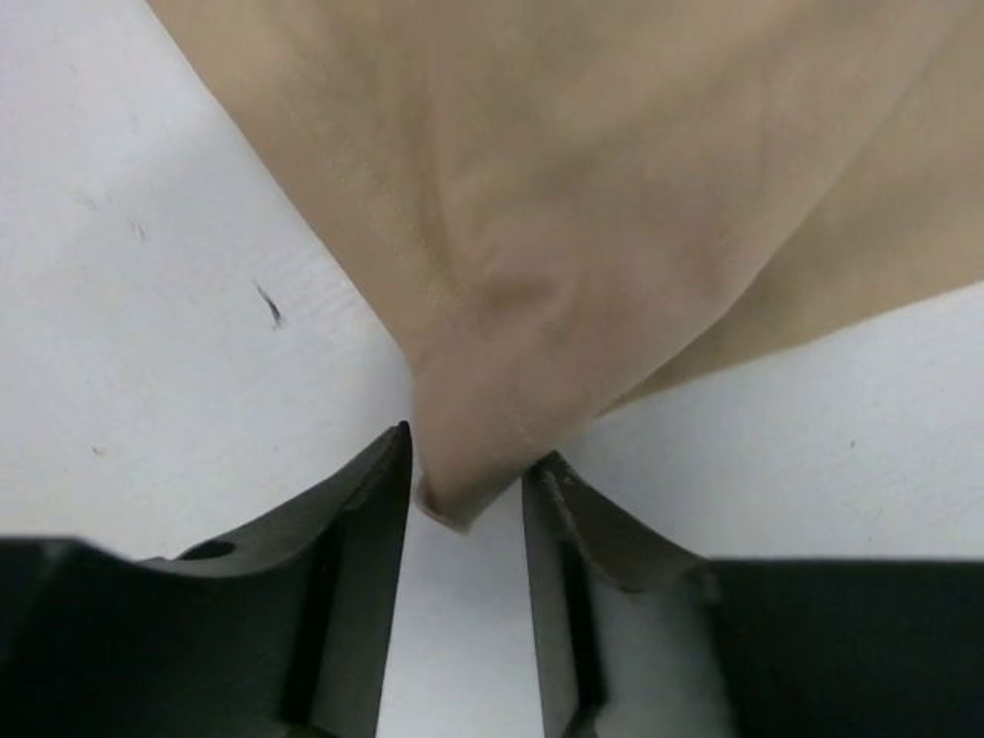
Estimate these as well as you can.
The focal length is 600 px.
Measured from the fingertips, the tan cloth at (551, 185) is 6.8 centimeters away.
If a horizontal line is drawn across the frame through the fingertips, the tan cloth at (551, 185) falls above it.
